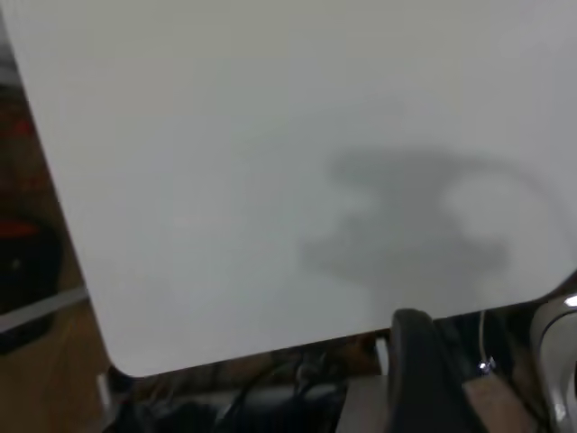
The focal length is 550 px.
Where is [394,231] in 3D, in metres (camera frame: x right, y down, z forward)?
(0.084, 0.007, 0.467)

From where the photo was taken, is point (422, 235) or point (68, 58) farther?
point (68, 58)

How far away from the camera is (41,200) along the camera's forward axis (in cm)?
137.7

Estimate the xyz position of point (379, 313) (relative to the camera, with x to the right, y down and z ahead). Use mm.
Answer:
(73, 78, 477)

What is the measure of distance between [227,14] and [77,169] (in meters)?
0.202

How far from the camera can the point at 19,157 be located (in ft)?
4.535

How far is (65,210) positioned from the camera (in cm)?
53.5

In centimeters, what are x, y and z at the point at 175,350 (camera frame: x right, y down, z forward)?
(-11.3, 12.1, 52.6)

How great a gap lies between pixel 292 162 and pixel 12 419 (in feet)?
4.520

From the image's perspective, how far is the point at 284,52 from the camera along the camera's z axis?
0.473 metres

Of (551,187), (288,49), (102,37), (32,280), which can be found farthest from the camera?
(32,280)

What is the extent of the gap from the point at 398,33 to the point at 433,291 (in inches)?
8.44

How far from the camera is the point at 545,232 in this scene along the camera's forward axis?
440 mm

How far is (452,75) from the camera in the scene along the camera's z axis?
0.445 m

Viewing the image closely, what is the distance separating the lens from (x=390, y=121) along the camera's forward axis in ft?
1.505

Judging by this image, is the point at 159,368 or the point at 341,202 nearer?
the point at 341,202

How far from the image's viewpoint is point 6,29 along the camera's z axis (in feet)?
1.744

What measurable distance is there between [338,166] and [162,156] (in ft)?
0.533

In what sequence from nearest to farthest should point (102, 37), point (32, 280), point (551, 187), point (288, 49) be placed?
point (551, 187), point (288, 49), point (102, 37), point (32, 280)

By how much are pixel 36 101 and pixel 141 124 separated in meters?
0.111

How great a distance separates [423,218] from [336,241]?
7.5cm

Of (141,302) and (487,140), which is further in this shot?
(141,302)

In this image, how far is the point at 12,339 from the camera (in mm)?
1253
